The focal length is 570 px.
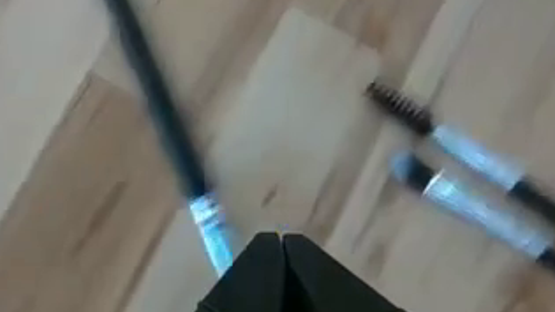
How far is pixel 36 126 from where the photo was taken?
164mm

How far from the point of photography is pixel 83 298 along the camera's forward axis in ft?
0.52

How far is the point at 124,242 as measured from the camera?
0.16 metres

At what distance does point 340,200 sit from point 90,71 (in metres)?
0.09

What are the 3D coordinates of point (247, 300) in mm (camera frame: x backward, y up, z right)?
(-75, -19, -4)

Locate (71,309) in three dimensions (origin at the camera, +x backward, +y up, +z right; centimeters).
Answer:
(-15.9, -4.4, -5.9)

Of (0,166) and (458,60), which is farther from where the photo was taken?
(458,60)

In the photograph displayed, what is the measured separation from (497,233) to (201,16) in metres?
0.11

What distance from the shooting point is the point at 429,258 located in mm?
178

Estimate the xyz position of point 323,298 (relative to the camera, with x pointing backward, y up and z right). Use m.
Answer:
(-0.078, -0.019, 0.006)

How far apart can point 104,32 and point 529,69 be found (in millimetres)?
137

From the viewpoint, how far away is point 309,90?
17.9 cm

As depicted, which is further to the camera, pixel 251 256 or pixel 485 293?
pixel 485 293

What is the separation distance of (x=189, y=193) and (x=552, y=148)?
0.384ft

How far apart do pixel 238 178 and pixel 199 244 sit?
23 millimetres

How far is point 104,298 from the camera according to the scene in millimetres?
161

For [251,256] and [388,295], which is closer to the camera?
[251,256]

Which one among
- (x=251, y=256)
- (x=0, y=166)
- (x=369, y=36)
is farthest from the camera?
(x=369, y=36)

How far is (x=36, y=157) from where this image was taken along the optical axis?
6.41 inches

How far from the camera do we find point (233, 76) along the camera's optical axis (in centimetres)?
17.6

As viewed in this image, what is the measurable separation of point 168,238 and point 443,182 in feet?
0.28

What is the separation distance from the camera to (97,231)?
6.41 inches

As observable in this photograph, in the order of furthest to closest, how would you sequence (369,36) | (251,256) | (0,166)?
(369,36) > (0,166) > (251,256)
